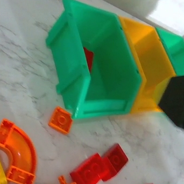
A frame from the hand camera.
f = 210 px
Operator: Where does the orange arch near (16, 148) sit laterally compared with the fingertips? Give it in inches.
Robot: 3 left
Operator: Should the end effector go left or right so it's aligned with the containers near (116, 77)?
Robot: right
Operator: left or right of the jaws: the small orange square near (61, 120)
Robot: left
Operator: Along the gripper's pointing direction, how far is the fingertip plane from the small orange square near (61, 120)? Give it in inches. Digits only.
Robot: 8
